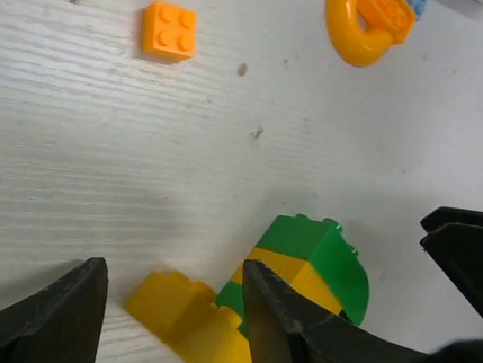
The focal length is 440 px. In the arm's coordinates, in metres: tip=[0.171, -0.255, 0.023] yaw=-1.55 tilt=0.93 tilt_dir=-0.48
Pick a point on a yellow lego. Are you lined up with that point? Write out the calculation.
Yellow lego: at (168, 25)
Going straight down, the gripper lands at: (151, 256)
Offset right in the image ≈ 0.003 m
Offset up in the image ≈ 0.081 m
Image right, in the arm's axes = (cos(yaw), sin(yaw)) = (cos(-1.55), sin(-1.55)) = (0.021, -1.000)
Image up, in the arm's axes = (-sin(yaw), cos(yaw)) = (1.000, 0.021)
Move = offset right * image right + offset up * image up = 0.003 * (0.021, -1.000) + 0.081 * (1.000, 0.021) = (0.081, -0.001) m
New position = tip + move = (0.171, -0.255) + (0.081, -0.001) = (0.252, -0.256) m
Distance to move = sqrt(0.081^2 + (-0.001)^2) = 0.081 m
Lined up (within 0.02 m)? 0.081 >= 0.02, so no
